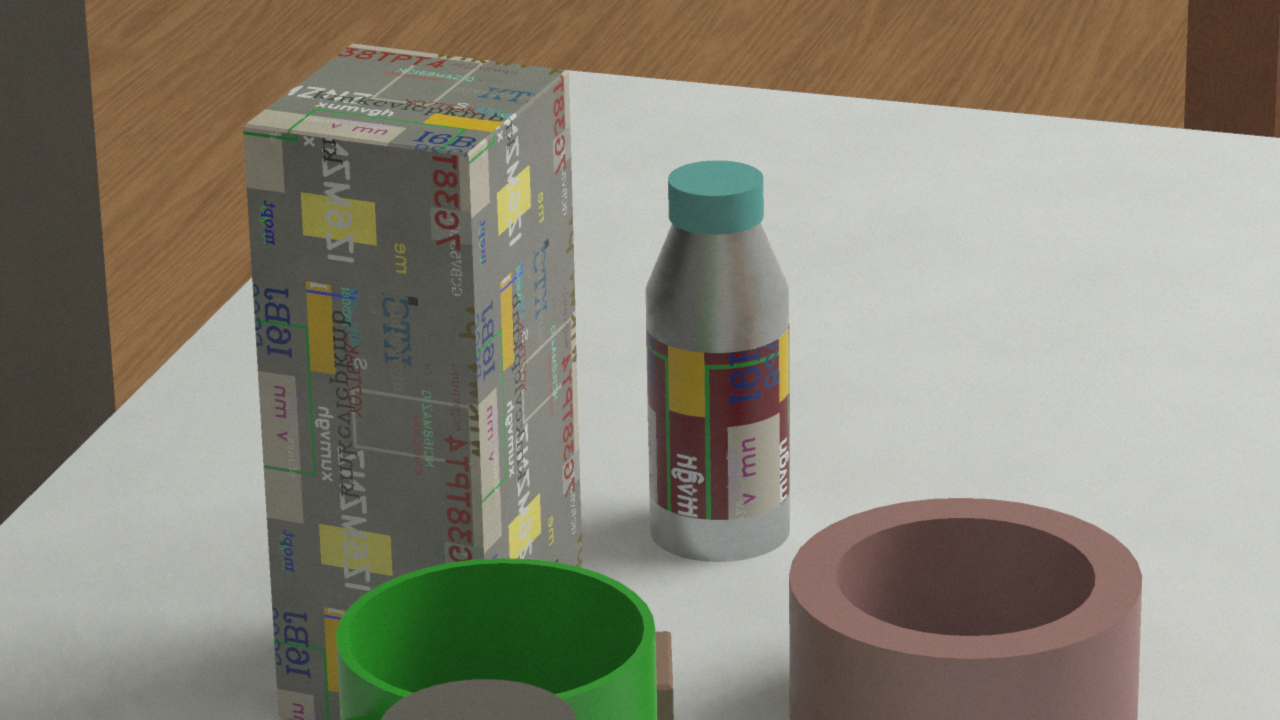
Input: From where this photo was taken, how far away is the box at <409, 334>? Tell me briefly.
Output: Roughly 1.22 meters.
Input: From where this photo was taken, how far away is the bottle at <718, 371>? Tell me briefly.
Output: Roughly 1.35 meters.
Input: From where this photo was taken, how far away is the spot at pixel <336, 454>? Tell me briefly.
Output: Roughly 1.24 meters.
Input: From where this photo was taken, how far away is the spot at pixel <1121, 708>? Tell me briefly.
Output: Roughly 1.25 meters.
